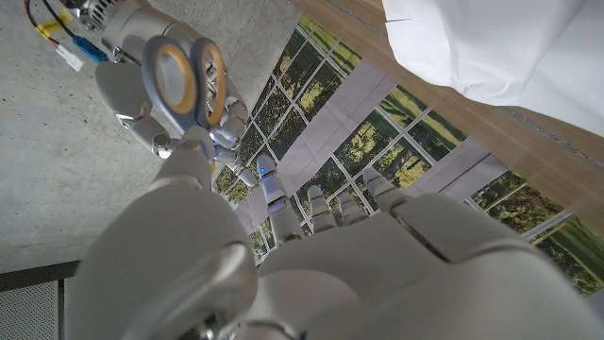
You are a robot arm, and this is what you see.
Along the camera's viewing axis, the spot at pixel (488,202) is 48.5 cm out.
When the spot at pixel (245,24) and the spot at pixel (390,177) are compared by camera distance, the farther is the spot at pixel (245,24).
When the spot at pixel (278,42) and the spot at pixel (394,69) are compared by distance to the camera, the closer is the spot at pixel (394,69).
